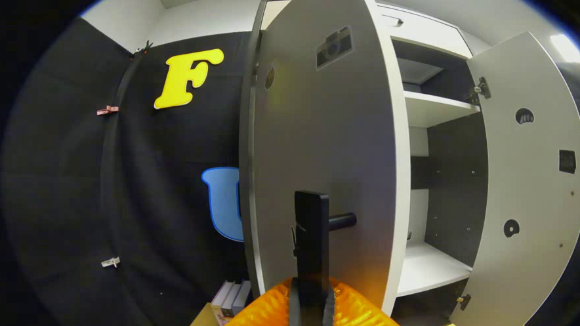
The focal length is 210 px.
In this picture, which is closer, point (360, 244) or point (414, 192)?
point (360, 244)

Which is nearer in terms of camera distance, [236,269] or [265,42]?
[265,42]

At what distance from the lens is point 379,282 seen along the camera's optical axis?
91 millimetres

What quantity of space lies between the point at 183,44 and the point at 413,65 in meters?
0.972

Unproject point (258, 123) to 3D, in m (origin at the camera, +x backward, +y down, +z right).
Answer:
(-0.309, -0.068, -0.048)

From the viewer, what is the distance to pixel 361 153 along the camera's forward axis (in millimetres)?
111

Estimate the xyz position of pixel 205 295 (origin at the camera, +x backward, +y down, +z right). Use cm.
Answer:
(-68.7, 63.3, -39.2)

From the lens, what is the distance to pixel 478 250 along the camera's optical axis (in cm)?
29.1

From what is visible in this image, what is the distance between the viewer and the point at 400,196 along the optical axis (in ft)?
0.289

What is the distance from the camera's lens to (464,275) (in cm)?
30.3

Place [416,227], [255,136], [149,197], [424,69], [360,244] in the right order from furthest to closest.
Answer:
[149,197] → [416,227] → [424,69] → [255,136] → [360,244]

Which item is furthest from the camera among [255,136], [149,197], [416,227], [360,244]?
[149,197]

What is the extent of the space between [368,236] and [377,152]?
0.053 meters

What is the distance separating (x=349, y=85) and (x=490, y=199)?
1.466ft

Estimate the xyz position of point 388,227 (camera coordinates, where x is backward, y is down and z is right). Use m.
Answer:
(-0.091, 0.035, 0.048)

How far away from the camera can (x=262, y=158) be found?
286 millimetres

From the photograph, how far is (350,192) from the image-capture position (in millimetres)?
119

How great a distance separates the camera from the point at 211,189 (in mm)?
712

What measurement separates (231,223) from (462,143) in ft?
2.602

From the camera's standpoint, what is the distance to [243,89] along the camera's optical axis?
1.111ft

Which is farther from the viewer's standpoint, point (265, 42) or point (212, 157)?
point (212, 157)

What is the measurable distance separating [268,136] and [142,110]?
2.523 ft

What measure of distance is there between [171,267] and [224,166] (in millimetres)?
544
